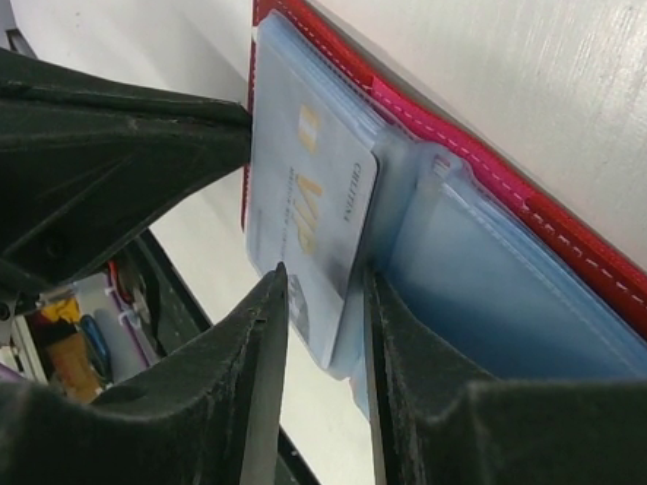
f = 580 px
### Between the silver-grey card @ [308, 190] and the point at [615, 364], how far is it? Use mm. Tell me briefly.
That's roughly 85 mm.

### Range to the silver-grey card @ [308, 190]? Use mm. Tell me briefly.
151 mm or so.

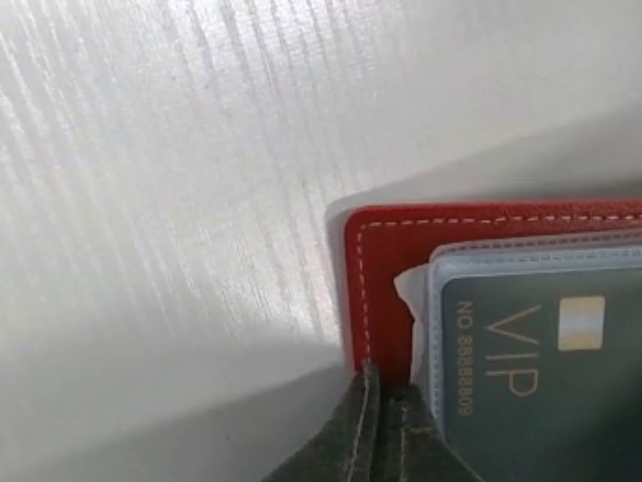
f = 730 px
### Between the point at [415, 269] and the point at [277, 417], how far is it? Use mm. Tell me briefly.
That's roughly 40 mm.

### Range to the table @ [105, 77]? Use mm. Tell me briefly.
127 mm or so.

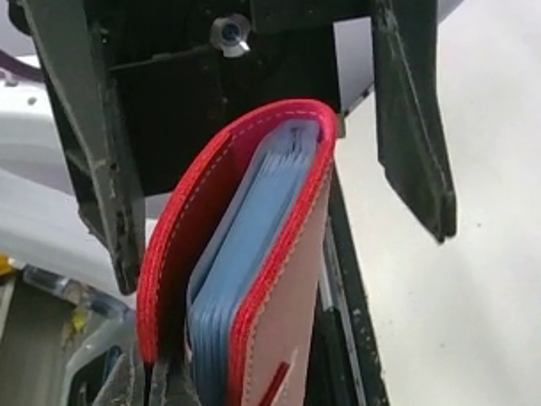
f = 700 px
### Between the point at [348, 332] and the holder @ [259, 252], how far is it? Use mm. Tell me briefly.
That's roughly 450 mm.

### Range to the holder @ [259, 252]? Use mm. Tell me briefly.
136 mm or so.

